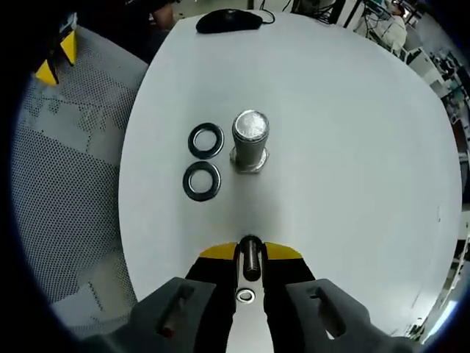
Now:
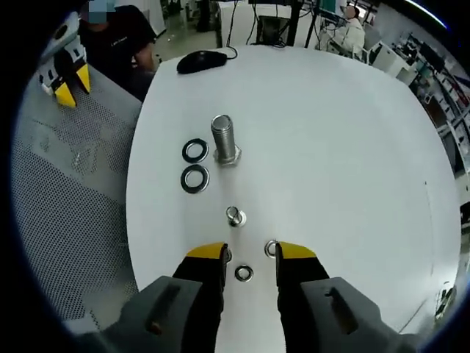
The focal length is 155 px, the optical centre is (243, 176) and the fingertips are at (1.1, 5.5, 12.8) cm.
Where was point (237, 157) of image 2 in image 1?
[262, 163]
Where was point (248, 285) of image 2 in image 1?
[250, 305]
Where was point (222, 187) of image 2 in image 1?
[235, 198]
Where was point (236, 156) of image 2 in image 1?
[261, 162]
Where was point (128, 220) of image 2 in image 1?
[121, 216]
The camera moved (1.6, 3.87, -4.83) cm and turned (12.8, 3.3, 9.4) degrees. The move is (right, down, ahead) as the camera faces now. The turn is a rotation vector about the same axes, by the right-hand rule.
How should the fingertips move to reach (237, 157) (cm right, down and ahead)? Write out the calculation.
In image 1: (262, 163)
Lens distortion: small
Corrected for the turn = (262, 163) rotated by (-12.8, -3.3, -9.4) degrees = (254, 195)
Disparity in y = 195 - 157 = 38 px
Pixels from centre = 195 - 176 = 19 px
Depth = (focal length · move down - pixels from centre · move ahead) / disparity = (155 · 3.87 - 19 · (-4.83)) / 38 = (599.85 - (-91.77)) / 38 = 691.62 / 38 = 18.2 cm
Right of the camera = (x - centre x) · depth / focal length = (237 - 243) · 18.2 / 155 = -0.7 cm
Down from the camera = (y - centre y) · depth / focal length = (157 - 176) · 18.2 / 155 = -2.2 cm
From the fingertips = (right, down, depth) - fingertips = (-0.7, -2.2, 18.2) - (1.1, 5.5, 12.8) = (-1.8, -7.7, 5.4) cm
If I closed now, would that point be between the fingertips? no
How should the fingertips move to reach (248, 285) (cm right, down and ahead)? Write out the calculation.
In image 1: (250, 305)
Lens distortion: too large to triangulate
Estimated depth ≈ 13.7 cm
Right of the camera ≈ 0.5 cm
Down from the camera ≈ 11.8 cm
From the fingertips = (right, down, depth) - fingertips = (0.5, 11.8, 13.7) - (1.1, 5.5, 12.8) = (-0.6, 6.3, 0.9) cm
If I closed now, would that point be between the fingertips? no
